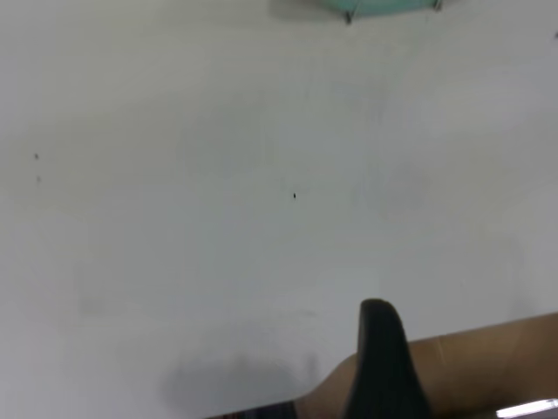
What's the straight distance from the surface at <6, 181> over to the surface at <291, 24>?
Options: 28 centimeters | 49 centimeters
28 centimeters
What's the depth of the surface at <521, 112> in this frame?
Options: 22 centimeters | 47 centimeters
47 centimeters
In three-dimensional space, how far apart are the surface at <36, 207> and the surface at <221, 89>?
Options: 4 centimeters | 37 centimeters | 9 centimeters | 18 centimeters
18 centimeters
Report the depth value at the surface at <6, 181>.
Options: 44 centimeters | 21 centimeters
44 centimeters
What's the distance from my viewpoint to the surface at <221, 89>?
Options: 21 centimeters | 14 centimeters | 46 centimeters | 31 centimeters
46 centimeters
